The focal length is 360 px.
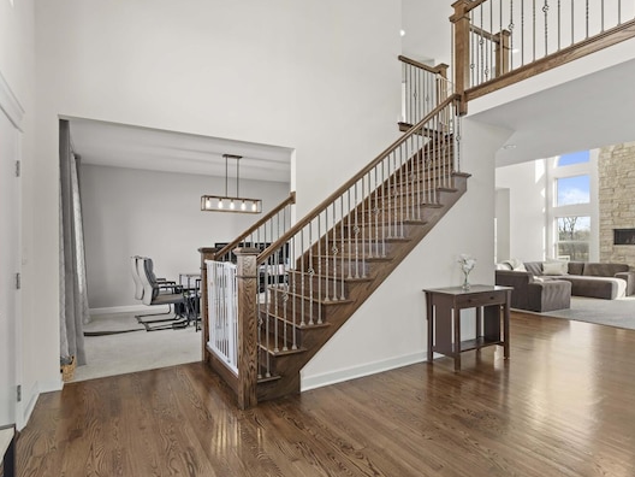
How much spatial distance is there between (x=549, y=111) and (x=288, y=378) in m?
4.05

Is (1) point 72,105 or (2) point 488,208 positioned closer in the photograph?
(1) point 72,105

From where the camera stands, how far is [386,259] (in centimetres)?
354

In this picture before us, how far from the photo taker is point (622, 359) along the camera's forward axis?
4.03m

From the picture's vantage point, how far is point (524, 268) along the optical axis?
9002mm

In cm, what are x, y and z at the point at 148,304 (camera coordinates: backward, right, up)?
(-522, -254, -98)

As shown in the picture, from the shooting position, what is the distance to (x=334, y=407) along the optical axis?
2746mm

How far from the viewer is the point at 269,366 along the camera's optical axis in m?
2.92

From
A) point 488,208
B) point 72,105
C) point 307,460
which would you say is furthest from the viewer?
point 488,208

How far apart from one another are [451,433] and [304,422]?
38.3 inches

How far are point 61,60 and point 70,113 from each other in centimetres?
46

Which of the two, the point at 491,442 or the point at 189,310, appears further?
the point at 189,310

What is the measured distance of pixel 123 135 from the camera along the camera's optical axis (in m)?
4.78

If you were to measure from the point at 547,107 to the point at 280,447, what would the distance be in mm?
4316

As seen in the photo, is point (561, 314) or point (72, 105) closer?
point (72, 105)

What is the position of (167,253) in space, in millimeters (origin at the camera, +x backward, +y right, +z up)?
(-7314, -3143, -315)

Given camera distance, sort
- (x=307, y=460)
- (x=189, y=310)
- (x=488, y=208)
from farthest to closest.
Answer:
(x=189, y=310) → (x=488, y=208) → (x=307, y=460)

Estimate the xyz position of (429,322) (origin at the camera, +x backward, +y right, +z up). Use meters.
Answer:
(-3.85, 1.18, -0.88)

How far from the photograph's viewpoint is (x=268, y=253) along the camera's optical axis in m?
2.89

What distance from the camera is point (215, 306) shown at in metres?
3.49

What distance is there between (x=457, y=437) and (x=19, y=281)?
10.6ft

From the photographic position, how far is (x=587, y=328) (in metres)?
5.52

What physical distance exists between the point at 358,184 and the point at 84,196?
5.24 m
